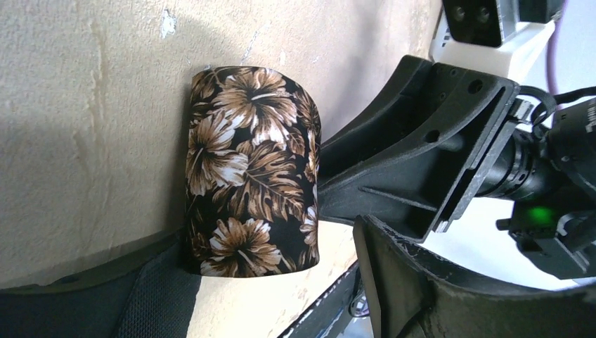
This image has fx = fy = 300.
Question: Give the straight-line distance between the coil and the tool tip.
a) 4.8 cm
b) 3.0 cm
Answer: a)

